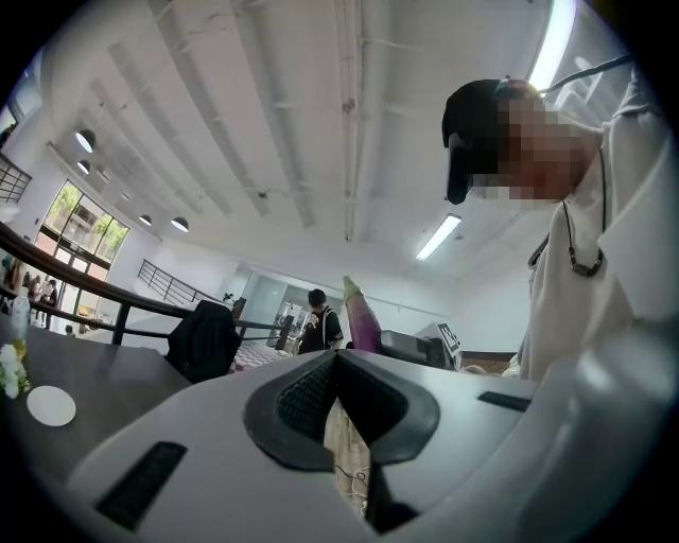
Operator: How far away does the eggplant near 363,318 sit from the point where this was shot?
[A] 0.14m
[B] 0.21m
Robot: B
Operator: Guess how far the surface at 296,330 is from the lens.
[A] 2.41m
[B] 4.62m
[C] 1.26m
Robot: B
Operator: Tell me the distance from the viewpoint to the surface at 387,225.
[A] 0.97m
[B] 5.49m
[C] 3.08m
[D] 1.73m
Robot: C
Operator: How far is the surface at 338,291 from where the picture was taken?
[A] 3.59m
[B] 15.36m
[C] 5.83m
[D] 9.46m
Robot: A
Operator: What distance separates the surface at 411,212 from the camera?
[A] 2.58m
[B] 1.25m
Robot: A
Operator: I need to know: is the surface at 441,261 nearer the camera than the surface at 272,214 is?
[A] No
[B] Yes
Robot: B
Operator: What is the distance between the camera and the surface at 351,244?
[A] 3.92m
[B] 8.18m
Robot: A
